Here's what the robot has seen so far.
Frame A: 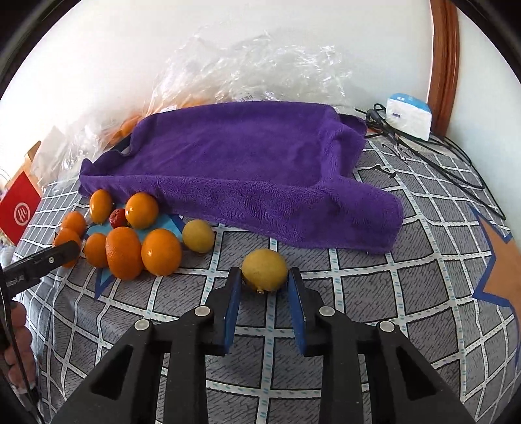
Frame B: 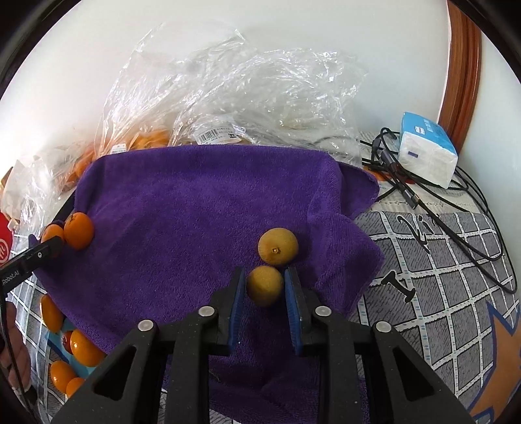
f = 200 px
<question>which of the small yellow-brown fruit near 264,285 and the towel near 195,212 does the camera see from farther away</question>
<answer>the towel</answer>
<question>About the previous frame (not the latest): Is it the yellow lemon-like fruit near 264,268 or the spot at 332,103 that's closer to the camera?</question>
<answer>the yellow lemon-like fruit near 264,268</answer>
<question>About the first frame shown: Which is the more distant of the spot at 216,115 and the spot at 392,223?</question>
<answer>the spot at 216,115</answer>
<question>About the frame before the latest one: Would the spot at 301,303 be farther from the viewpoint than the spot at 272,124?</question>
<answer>no</answer>
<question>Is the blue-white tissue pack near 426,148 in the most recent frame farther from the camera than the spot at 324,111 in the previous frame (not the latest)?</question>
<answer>no</answer>
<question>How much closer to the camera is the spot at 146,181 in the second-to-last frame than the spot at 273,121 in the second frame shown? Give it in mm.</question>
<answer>87 mm</answer>
